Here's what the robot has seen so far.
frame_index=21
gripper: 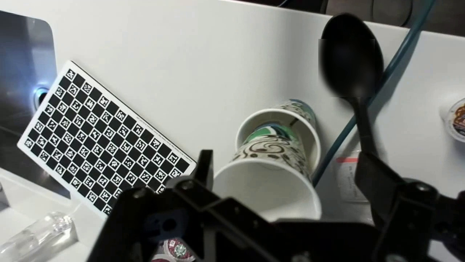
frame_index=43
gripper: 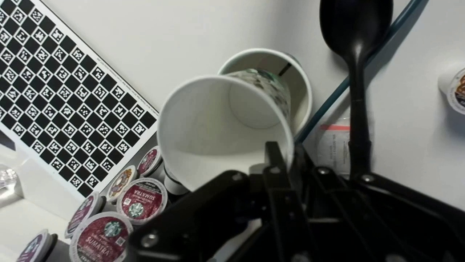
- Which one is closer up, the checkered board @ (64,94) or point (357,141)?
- point (357,141)
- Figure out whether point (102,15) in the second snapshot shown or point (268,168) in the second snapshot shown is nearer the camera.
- point (268,168) in the second snapshot shown
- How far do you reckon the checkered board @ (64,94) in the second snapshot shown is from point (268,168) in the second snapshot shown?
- 397 mm
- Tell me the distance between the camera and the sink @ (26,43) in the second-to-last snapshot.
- 516 mm
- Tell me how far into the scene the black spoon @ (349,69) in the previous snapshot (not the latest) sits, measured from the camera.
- 296 mm
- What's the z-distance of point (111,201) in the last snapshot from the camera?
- 293 mm
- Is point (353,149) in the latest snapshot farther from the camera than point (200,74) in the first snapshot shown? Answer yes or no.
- no
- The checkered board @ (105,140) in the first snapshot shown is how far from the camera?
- 479 mm
